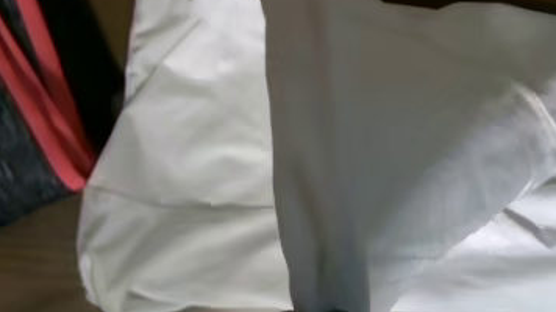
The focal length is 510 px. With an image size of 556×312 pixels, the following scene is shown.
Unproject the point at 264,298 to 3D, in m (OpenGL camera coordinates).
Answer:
(-0.008, -0.089, -0.317)

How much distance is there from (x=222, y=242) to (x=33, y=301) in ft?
0.42

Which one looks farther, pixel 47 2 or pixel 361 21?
pixel 47 2

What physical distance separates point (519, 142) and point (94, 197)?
0.778 feet

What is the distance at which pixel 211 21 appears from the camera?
0.926 ft

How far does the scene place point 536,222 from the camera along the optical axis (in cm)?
31.9

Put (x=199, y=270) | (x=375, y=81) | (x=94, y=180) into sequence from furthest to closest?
(x=199, y=270)
(x=94, y=180)
(x=375, y=81)

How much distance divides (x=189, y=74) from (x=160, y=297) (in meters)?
0.13

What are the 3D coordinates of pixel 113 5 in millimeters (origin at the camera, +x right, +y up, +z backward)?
(-94, 86, -297)

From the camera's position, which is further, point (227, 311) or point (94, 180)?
point (227, 311)

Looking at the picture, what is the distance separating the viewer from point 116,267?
0.959 feet

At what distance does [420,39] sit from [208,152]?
134mm

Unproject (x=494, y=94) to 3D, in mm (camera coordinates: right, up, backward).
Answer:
(114, 33, -260)

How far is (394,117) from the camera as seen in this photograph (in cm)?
25.9

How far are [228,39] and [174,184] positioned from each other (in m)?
0.09

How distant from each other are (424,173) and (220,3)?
0.14 meters

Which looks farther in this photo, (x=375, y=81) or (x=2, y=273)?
(x=2, y=273)

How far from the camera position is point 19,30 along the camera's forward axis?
25.5 cm

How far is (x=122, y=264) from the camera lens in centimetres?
29.3

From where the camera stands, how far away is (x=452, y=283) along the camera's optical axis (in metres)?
0.32

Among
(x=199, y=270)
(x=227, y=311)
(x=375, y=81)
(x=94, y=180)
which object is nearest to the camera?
(x=375, y=81)

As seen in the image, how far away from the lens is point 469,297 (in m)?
0.32

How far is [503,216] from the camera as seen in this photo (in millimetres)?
313
